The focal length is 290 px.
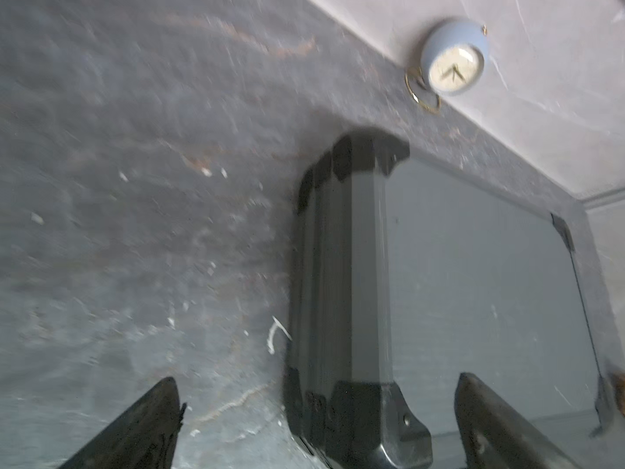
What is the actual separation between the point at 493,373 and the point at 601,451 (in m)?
0.460

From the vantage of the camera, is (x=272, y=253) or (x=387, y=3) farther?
(x=387, y=3)

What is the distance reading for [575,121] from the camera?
528mm

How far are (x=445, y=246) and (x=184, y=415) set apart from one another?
21.2 centimetres

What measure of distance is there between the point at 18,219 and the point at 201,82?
0.167 meters

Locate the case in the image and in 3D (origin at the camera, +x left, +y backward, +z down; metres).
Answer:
(358,414), at (-0.025, -0.158, 0.091)

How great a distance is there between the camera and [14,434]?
0.156 m

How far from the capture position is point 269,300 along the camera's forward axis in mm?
244

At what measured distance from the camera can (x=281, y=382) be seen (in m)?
0.231

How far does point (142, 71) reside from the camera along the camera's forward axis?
0.240m

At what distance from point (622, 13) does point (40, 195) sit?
25.63 inches

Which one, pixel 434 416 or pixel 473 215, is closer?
pixel 434 416

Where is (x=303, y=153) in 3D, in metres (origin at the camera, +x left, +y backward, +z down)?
(0.009, -0.302, -0.078)

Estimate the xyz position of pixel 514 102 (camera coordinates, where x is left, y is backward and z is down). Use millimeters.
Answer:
(-354, -505, -217)

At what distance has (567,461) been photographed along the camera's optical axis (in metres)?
0.056

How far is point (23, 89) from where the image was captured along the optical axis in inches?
7.74

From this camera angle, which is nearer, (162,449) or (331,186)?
(162,449)

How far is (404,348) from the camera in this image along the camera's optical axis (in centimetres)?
17.5
